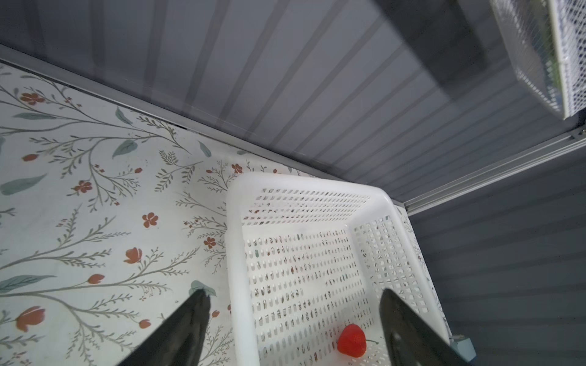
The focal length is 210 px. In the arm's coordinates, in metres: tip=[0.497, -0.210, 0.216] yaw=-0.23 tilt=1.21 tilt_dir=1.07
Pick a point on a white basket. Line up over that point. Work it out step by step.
White basket: at (318, 234)
Going straight down, the gripper lands at: (186, 328)
Offset right in the picture ≈ 0.194 m
Offset up in the picture ≈ 0.149 m
Picture right, in the arm's axes = (cos(yaw), sin(yaw)) = (cos(-0.23), sin(-0.23)) = (0.974, -0.228)
Picture up, in the arm's axes = (-sin(yaw), cos(yaw)) = (0.228, 0.974)
Move = offset right × picture right + offset up × picture up = 0.194 × (0.974, -0.228) + 0.149 × (0.228, 0.974) = (0.223, 0.101) m
Target = tip + move = (0.497, -0.210) + (0.223, 0.101) = (0.720, -0.109) m
Distance to move = √(0.223² + 0.101²) = 0.245 m
Lined up already (within 0.02 m)? 0.245 ≥ 0.02, so no
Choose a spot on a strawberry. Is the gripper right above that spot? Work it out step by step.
Strawberry: at (352, 338)
Going straight down, the gripper lands at: (186, 328)
Offset right in the picture ≈ 0.233 m
Offset up in the picture ≈ -0.004 m
Picture right, in the arm's axes = (cos(yaw), sin(yaw)) = (cos(-0.23), sin(-0.23)) = (0.974, -0.228)
Picture up, in the arm's axes = (-sin(yaw), cos(yaw)) = (0.228, 0.974)
Move = offset right × picture right + offset up × picture up = 0.233 × (0.974, -0.228) + (-0.004) × (0.228, 0.974) = (0.226, -0.057) m
Target = tip + move = (0.497, -0.210) + (0.226, -0.057) = (0.723, -0.267) m
Distance to move = √(0.226² + (-0.057)²) = 0.233 m
Lined up (within 0.02 m)? 0.233 ≥ 0.02, so no
